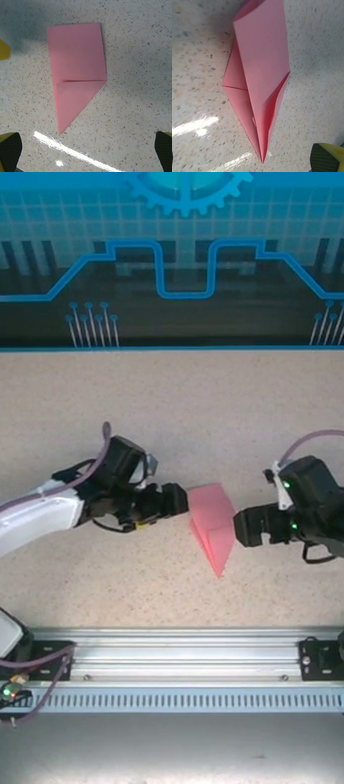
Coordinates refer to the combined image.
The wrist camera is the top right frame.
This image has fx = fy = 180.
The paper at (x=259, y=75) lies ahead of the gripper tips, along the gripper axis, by 8.6 centimetres.
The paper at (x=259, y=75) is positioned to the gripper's right.
